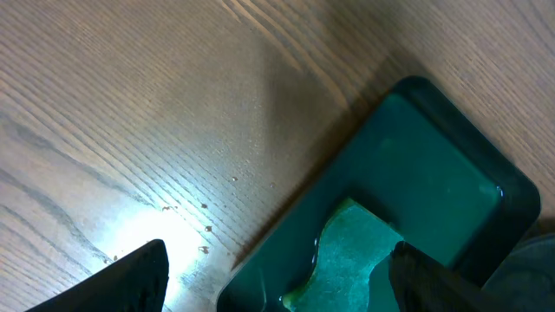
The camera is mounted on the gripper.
Input: Distance from the end of the fingers to the green sponge, please. [inches] Just the number.
Output: 7.0
